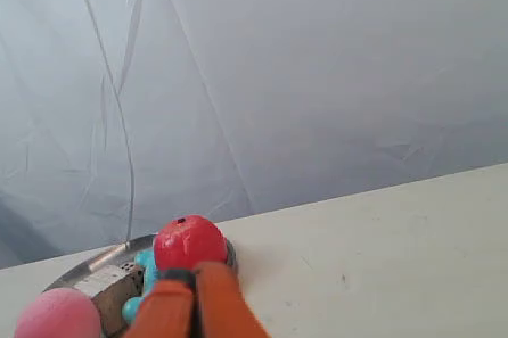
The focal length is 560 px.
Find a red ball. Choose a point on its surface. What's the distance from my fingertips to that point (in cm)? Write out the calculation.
Where the fingertips would meet: pixel (195, 308), depth: about 12.0 cm
Red ball: pixel (190, 240), depth: about 58.7 cm
Ahead = object depth - fingertip depth = 58.7 - 12.0 = 46.7 cm
Right of the fingertips: about -0.7 cm
Down from the fingertips: about 5.3 cm
Straight-line distance = sqrt(ahead^2 + right^2 + down^2) = sqrt(46.7^2 + (-0.7)^2 + 5.3^2) = 47.0 cm
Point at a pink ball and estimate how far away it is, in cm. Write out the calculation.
Pixel: (58, 328)
Edge pixels: (16, 329), (100, 329)
Size in the image = 100 - 16 = 84 px
Physical size: about 7.8 cm
Distance = focal length * physical size / size in the image = 560 * 7.8 / 84 = 52.0 cm
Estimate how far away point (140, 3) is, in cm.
80.8
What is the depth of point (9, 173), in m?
1.00
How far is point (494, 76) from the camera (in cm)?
70.7
